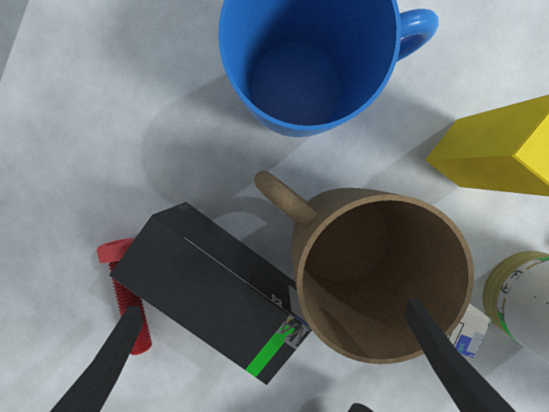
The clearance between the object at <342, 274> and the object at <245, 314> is 1.0 cm.
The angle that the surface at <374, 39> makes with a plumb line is 2 deg.
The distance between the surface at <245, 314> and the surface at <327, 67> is 16.3 cm.
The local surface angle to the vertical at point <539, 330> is 0 deg.
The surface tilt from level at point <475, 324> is 0 deg.
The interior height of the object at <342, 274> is 8.4 cm.
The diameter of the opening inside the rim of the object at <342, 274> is 7.2 cm.
